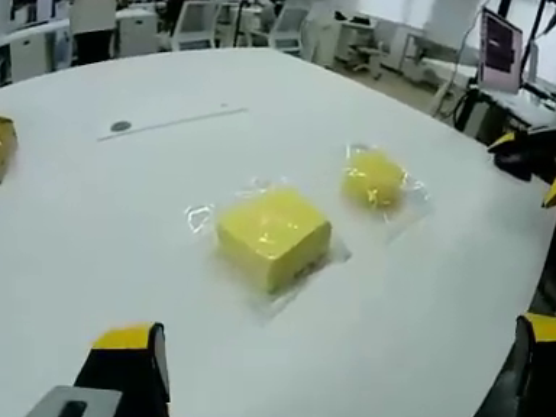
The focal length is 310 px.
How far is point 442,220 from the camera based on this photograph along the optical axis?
0.366 m

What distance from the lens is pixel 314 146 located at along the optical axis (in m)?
0.489

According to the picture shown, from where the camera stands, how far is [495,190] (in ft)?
1.463

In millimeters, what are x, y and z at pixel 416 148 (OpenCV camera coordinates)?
(262, -114, 535)

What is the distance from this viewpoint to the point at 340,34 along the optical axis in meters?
4.115

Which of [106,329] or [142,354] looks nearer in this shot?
[142,354]

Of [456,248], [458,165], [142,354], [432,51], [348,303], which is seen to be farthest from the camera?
[432,51]

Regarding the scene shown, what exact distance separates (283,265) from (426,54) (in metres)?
4.887

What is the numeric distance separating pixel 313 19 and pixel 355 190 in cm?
344.9

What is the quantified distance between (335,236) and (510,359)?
23.0 cm

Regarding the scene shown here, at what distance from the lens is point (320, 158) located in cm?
46.0

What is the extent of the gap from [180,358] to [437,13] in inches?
203.01

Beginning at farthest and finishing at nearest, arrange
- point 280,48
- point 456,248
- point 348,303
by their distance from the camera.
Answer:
point 280,48
point 456,248
point 348,303

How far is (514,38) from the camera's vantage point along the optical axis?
653 mm

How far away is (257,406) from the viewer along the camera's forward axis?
184 mm

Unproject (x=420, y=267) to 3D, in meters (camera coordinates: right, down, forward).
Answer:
(0.149, 0.066, 0.298)

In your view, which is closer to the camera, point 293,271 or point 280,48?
point 293,271

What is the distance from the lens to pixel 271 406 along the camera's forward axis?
7.28 inches

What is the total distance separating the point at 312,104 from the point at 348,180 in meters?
0.328

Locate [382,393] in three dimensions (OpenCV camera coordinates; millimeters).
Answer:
(71, 143, 192)

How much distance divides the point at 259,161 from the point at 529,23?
15.233ft

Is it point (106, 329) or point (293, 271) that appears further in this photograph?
point (293, 271)

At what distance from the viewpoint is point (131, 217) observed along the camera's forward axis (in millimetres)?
316
